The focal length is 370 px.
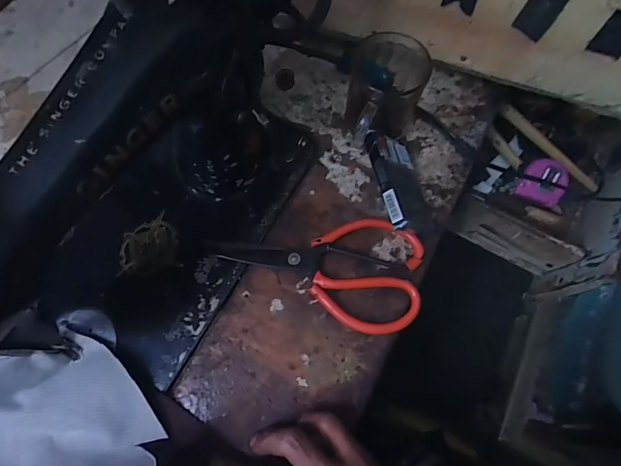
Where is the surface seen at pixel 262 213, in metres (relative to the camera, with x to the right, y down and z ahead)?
(-0.048, -0.019, 0.372)

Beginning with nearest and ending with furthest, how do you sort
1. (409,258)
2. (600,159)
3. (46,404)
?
(46,404)
(409,258)
(600,159)

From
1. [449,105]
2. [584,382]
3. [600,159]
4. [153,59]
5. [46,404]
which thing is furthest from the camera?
[584,382]

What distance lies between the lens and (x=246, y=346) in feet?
1.07

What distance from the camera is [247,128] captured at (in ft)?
1.05

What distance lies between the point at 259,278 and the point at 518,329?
64.3 centimetres

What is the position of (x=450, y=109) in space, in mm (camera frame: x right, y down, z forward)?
(156, -138, 413)

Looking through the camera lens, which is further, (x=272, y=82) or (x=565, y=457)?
(x=565, y=457)

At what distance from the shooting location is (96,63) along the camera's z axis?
207mm

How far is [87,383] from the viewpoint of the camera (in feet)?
0.94

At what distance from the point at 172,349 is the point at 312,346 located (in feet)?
0.40

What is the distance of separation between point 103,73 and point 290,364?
9.96 inches

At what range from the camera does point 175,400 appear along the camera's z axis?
1.016 ft

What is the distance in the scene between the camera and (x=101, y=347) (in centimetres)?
31.5

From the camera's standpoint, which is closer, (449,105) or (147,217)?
(147,217)

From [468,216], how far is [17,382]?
48.7cm

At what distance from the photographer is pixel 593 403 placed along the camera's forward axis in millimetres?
539

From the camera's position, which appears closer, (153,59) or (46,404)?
(153,59)

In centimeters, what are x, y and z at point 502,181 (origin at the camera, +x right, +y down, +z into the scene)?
(26.3, -7.1, 50.8)

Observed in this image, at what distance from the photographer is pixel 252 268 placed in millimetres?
352

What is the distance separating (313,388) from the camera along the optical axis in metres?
0.31

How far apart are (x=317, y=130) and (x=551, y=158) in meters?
0.31

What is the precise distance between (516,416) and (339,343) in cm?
49.2
